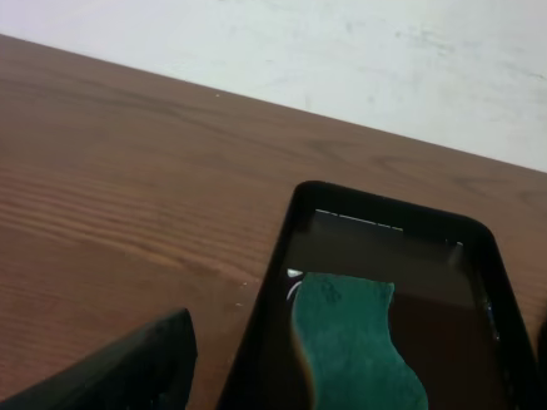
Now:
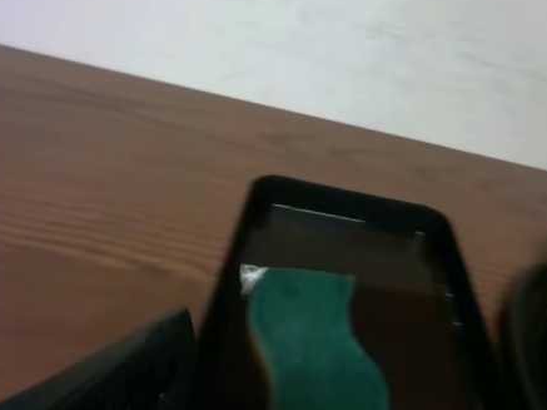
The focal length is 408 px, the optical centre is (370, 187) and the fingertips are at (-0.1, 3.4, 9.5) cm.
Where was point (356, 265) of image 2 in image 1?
[396, 273]
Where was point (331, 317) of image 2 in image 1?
[372, 324]
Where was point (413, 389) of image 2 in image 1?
[452, 402]
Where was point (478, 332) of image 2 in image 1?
[523, 348]
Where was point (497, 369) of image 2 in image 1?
[541, 387]
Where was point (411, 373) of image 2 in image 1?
[450, 385]
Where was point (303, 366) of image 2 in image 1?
[344, 372]
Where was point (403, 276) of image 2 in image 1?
[442, 287]
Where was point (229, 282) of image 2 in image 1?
[273, 285]
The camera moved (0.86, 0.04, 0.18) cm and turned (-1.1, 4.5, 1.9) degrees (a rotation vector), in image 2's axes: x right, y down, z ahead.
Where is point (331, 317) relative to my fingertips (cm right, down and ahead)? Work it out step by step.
Match in image 1: (372, 324)
Lens distortion: small
With the camera's turn undone = (372, 324) rotated by (1.1, -4.5, -1.9) degrees = (344, 316)
Parallax in x = 344 - 331 = 13 px
Pixels from centre = 344 - 370 = -26 px
Depth = (focal length * move right - pixels from centre * move ahead) / parallax = (408 * 0.86 - (-26) * 0.18) / 13 = (350.88 - (-4.68)) / 13 = 355.56 / 13 = 27.4 cm
Right of the camera = (x - centre x) * depth / focal length = (331 - 370) * 27.4 / 408 = -2.6 cm
Down from the camera = (y - centre y) * depth / focal length = (317 - 187) * 27.4 / 408 = 8.7 cm
From the fingertips = (right, down, depth) - fingertips = (-2.6, 8.7, 27.4) - (-0.1, 3.4, 9.5) = (-2.5, 5.3, 17.9) cm
If I closed now, would that point be between the fingertips? no
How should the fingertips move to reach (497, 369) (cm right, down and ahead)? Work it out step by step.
Match in image 1: (541, 387)
Lens distortion: small, but the point shifts too little to triangulate reliably
Depth ≈ 26.8 cm
Right of the camera = (x - centre x) * depth / focal length = (497 - 370) * 26.8 / 408 = 8.3 cm
Down from the camera = (y - centre y) * depth / focal length = (369 - 187) * 26.8 / 408 = 12.0 cm
From the fingertips = (right, down, depth) - fingertips = (8.3, 12.0, 26.8) - (-0.1, 3.4, 9.5) = (8.4, 8.6, 17.3) cm
If I closed now, would that point be between the fingertips? no
